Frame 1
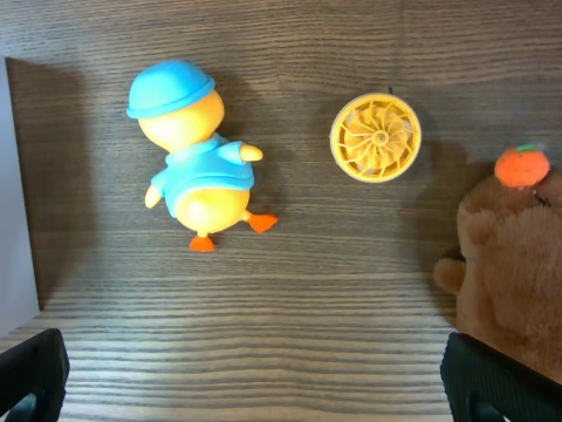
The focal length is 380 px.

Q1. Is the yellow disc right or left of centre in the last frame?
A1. right

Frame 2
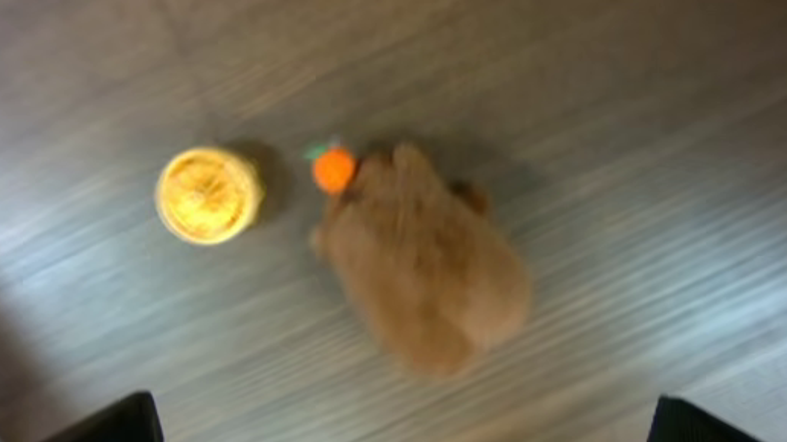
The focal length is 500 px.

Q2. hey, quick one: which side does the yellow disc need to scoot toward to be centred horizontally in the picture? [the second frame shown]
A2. right

